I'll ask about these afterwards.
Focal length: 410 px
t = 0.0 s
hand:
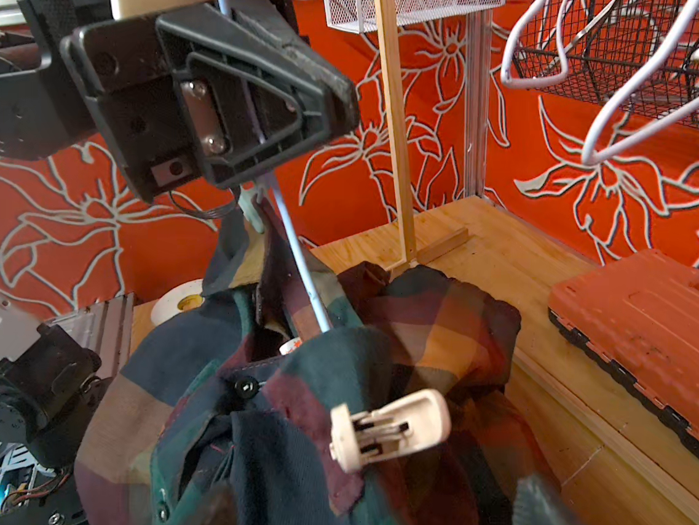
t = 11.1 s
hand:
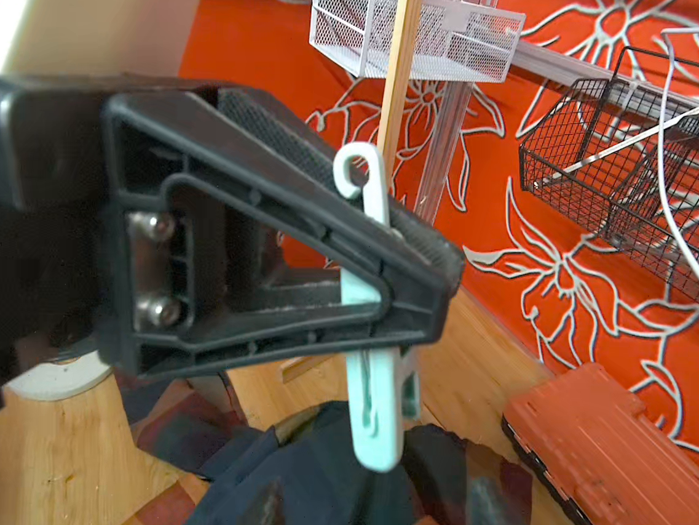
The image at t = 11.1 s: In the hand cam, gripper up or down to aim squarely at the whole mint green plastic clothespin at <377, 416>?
up
